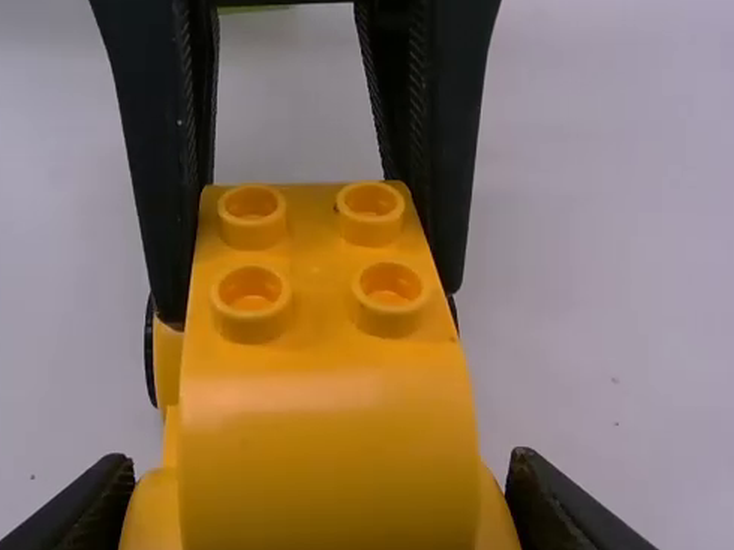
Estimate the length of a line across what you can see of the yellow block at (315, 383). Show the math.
Actual span ≈ 3.3 cm
Opposite edges: (180, 389), (467, 378)
Apparent span = √((467 - 180)² + (389 - 378)²) = 287 px
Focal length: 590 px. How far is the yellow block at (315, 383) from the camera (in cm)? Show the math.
Distance from the camera = focal length × actual span / apparent span = 590 × 3.3 / 287 = 6.8 cm
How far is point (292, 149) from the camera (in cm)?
19.4
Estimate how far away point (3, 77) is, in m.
0.22
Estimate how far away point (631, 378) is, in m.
0.13
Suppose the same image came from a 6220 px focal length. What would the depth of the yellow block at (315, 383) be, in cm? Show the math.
Distance from the camera = focal length × actual span / apparent span = 6220 × 3.3 / 287 = 71.5 cm
